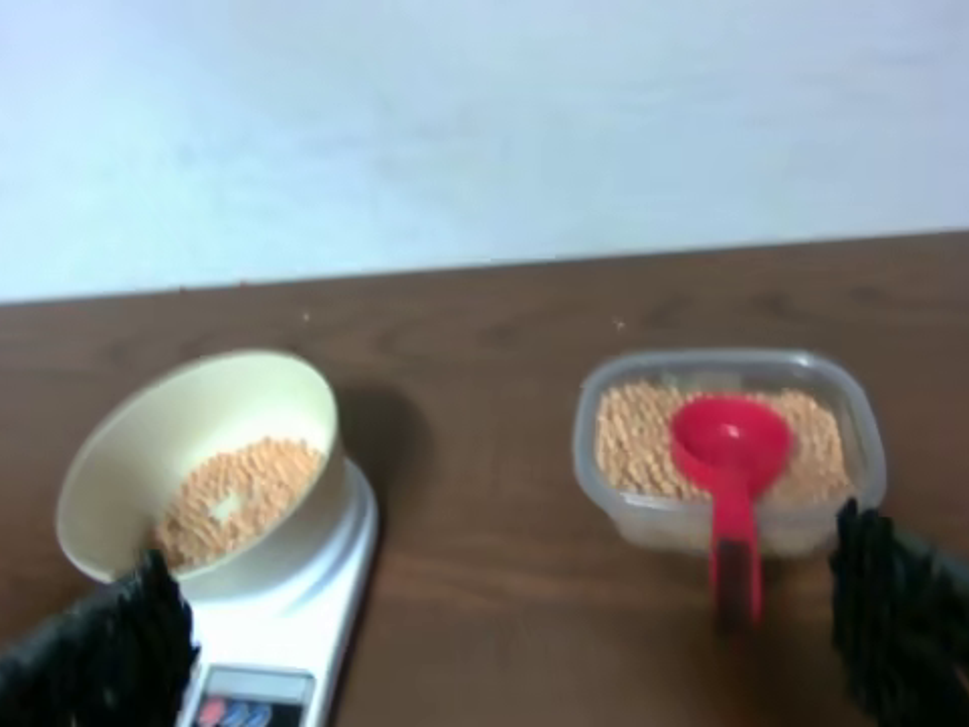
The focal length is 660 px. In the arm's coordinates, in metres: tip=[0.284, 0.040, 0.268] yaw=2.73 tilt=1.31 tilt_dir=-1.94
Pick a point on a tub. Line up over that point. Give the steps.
Tub: at (669, 524)
Going straight down, the gripper lands: below the image
Error right in the image ≈ 0.062 m
Error up in the image ≈ 0.161 m
Image right, in the arm's axes = (cos(yaw), sin(yaw)) = (cos(2.73), sin(2.73)) = (-0.916, 0.400)
Image up, in the arm's axes = (-sin(yaw), cos(yaw)) = (-0.400, -0.916)
Move = error right × image right + error up × image up = 0.062 × (-0.916, 0.400) + 0.161 × (-0.400, -0.916) = (-0.121, -0.123) m
New position = tip + move = (0.284, 0.040) + (-0.121, -0.123) = (0.163, -0.083) m
Length of the move = √((-0.121)² + (-0.123)²) = 0.173 m
Lined up to begin with (within 0.02 m)? 0.173 ≥ 0.02, so no
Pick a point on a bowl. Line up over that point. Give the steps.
Bowl: at (148, 455)
Going straight down, the gripper lands: below the image
Error right in the image ≈ -0.259 m
Error up in the image ≈ 0.238 m
Image right, in the arm's axes = (cos(yaw), sin(yaw)) = (cos(2.73), sin(2.73)) = (-0.916, 0.400)
Image up, in the arm's axes = (-sin(yaw), cos(yaw)) = (-0.400, -0.916)
Move = error right × image right + error up × image up = -0.259 × (-0.916, 0.400) + 0.238 × (-0.400, -0.916) = (0.142, -0.322) m
New position = tip + move = (0.284, 0.040) + (0.142, -0.322) = (0.426, -0.282) m
Length of the move = √(0.142² + (-0.322)²) = 0.352 m
Lined up to begin with (within 0.02 m)? 0.352 ≥ 0.02, so no
